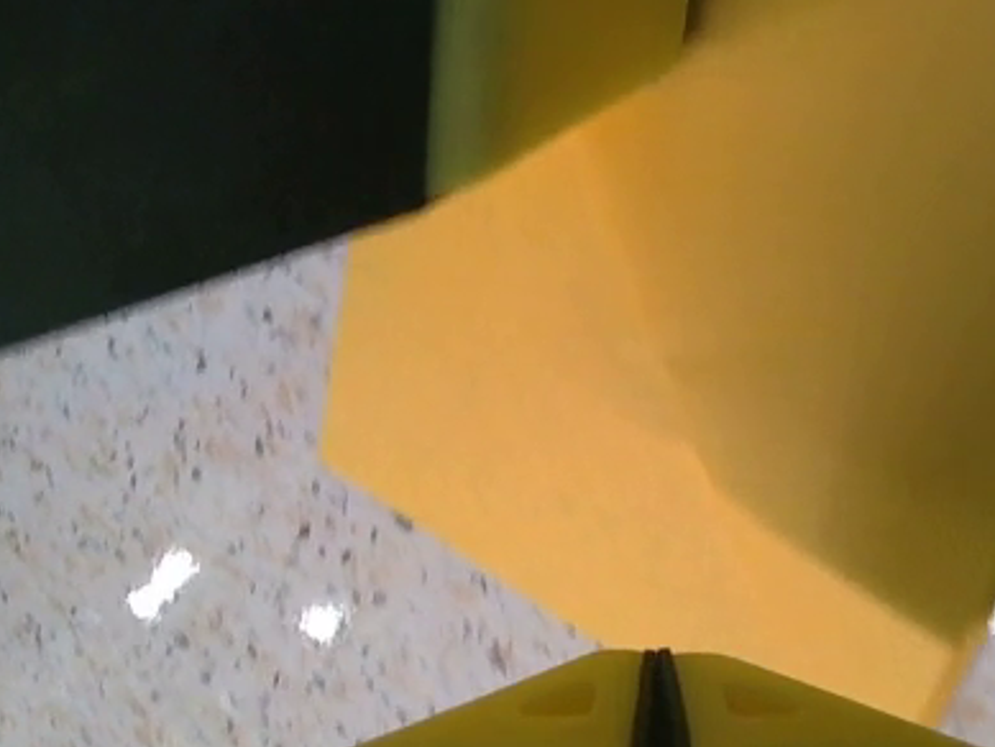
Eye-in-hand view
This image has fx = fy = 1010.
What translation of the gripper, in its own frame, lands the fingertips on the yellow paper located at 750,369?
right by 0.011 m, up by 0.018 m, forward by 0.031 m
